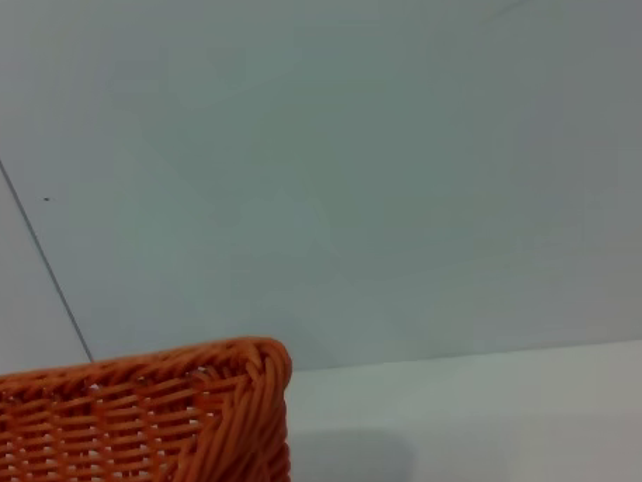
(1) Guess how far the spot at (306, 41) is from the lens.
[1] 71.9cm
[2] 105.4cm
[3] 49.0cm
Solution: 3
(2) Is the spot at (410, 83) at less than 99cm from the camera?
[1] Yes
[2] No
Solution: 1
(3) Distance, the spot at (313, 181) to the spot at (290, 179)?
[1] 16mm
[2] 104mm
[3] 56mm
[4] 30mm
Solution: 1
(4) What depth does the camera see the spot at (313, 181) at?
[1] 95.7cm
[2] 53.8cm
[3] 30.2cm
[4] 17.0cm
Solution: 2
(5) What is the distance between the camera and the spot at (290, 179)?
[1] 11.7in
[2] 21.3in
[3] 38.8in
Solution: 2
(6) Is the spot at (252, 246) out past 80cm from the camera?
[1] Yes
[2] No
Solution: 2
